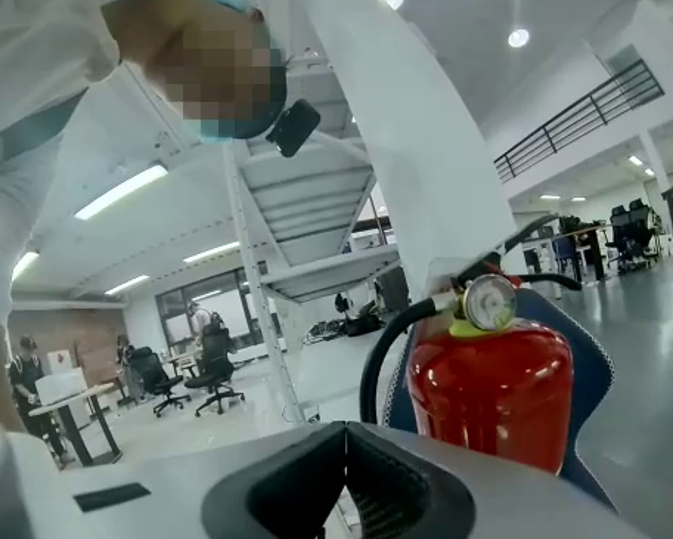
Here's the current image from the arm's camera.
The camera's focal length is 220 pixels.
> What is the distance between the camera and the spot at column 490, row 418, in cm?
9.5 cm.
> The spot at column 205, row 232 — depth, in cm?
397.3 cm.
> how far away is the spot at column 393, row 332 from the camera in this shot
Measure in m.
0.147 m.
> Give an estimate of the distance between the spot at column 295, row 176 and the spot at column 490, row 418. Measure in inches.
37.9 in.
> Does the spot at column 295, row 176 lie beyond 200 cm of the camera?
No.
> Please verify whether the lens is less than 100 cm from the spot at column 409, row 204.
Yes.
